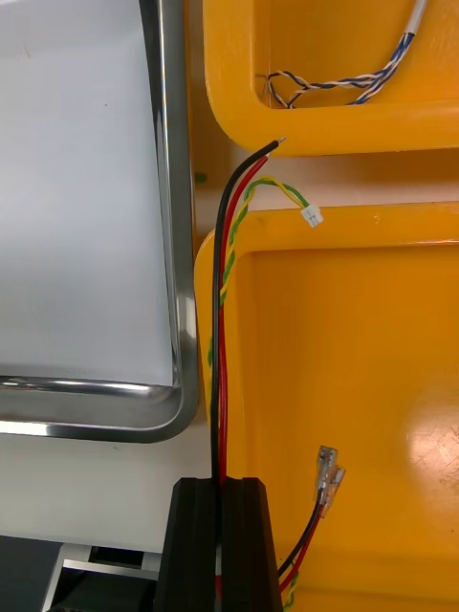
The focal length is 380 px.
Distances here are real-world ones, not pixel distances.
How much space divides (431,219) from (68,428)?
8.65 inches

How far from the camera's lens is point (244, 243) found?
14.2 cm

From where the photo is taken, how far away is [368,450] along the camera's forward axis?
240 millimetres

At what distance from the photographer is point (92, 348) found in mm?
242

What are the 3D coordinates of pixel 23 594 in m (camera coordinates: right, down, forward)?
(-0.297, 0.433, 0.560)

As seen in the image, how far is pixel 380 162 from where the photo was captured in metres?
0.187

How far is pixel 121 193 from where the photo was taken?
207 mm

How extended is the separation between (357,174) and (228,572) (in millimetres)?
180

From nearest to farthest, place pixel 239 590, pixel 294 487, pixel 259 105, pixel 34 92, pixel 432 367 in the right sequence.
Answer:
pixel 239 590
pixel 259 105
pixel 34 92
pixel 432 367
pixel 294 487

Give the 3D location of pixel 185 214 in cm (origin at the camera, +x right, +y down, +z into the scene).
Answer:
(-1.7, -4.4, 18.2)

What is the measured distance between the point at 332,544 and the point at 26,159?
1.049ft

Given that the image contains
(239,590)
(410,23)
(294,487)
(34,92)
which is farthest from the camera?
(294,487)

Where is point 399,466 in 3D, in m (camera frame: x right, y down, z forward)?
(0.114, 0.103, 0.240)

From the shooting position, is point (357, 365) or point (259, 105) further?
point (357, 365)

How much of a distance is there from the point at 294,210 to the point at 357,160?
77 mm

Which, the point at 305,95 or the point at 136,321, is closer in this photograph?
the point at 305,95

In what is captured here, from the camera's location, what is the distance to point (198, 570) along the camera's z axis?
0.075 meters

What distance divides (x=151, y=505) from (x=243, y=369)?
17.8cm

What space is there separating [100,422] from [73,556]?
18.07 inches

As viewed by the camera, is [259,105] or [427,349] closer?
[259,105]

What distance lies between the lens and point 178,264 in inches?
7.53

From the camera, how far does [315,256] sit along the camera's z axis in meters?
0.206

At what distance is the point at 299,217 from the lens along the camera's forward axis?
0.136 m
